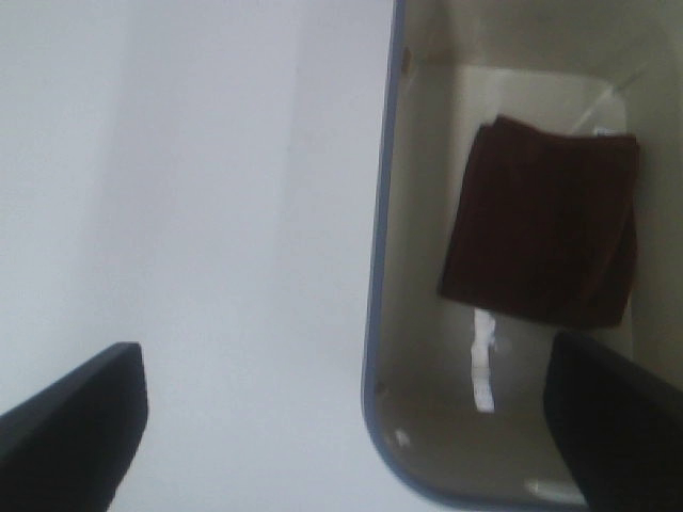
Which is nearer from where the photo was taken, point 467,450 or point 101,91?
point 467,450

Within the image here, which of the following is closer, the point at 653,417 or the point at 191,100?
the point at 653,417

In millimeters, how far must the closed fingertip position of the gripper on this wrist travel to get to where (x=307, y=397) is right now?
333

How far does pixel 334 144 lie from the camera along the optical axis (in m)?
0.480

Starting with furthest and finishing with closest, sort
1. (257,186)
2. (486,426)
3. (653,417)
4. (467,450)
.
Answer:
(257,186)
(486,426)
(467,450)
(653,417)

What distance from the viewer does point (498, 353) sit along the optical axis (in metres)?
0.443

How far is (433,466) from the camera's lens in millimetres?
320

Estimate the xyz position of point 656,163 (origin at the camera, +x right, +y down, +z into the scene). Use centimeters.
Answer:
(26.3, -6.2, 45.0)

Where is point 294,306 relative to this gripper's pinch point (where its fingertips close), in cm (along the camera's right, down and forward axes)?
(-4.1, 2.7, 33.1)

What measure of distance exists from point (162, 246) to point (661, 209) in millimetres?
417

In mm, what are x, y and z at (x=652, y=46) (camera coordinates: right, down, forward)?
(256, -158, 444)

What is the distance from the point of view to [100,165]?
0.477m

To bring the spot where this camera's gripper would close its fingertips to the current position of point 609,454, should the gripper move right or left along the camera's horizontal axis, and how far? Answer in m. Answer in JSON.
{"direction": "right", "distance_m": 0.048}

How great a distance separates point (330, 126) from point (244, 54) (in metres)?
0.106

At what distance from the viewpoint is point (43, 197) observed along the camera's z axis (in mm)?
471

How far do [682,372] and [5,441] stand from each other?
45.0 cm

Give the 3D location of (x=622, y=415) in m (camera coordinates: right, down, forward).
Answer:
(0.048, 0.031, 0.093)

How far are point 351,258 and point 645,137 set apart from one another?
0.274 meters

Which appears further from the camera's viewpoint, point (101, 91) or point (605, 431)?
point (101, 91)

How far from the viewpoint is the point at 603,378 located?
0.098 m

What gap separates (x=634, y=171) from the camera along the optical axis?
1.519 ft

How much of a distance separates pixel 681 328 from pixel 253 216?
0.352 metres

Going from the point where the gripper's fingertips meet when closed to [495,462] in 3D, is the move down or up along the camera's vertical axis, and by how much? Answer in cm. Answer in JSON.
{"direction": "down", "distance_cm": 11.1}

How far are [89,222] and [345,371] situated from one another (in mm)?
255

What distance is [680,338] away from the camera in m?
0.412

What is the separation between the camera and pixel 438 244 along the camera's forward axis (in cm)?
46.1

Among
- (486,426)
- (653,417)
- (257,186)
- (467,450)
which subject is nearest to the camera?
(653,417)
